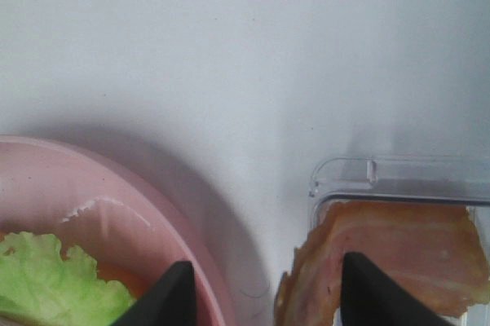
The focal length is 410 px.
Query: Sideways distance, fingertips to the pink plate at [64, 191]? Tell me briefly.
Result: Around 9.7 centimeters to the left.
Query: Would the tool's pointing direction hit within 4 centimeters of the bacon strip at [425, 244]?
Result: no
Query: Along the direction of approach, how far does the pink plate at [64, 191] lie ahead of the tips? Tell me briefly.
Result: Looks like 9.1 centimeters.
